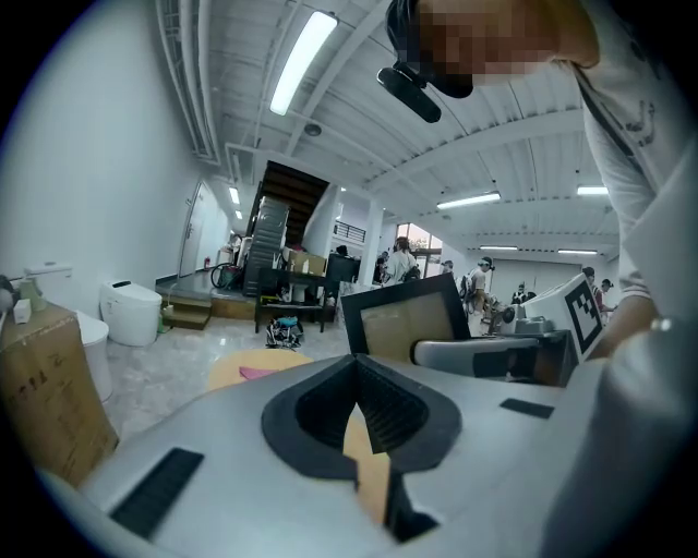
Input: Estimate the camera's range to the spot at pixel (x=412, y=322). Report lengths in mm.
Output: about 132 mm
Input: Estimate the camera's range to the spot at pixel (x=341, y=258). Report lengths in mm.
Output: about 3247 mm
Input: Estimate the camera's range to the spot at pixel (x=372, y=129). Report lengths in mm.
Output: about 1702 mm
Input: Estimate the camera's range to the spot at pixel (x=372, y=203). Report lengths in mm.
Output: about 3386 mm
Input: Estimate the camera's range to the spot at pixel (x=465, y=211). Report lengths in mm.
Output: about 3289 mm
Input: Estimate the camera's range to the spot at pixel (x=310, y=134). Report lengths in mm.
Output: about 1541 mm
